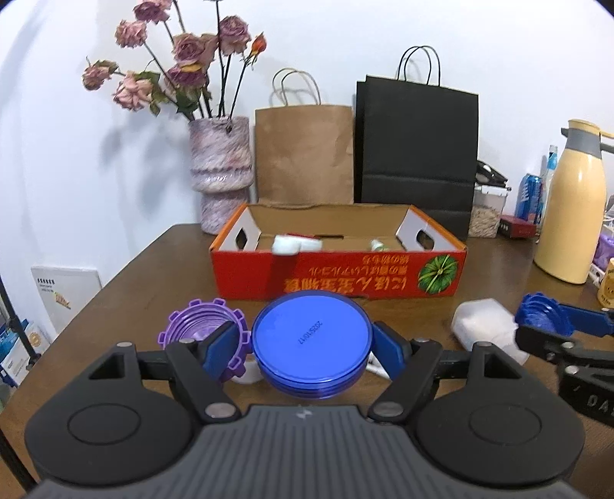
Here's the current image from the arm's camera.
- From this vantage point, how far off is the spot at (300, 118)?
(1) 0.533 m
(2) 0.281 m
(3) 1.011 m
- 1
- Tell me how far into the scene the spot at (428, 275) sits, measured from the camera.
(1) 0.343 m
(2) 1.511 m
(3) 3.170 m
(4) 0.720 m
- 1
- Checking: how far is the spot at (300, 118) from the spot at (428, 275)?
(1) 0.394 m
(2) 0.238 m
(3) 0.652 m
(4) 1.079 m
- 1
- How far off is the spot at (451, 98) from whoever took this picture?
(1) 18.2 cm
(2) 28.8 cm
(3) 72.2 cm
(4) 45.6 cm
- 4
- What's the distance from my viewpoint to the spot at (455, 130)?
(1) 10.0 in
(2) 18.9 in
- 2
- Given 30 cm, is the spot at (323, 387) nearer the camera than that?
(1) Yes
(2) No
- 1
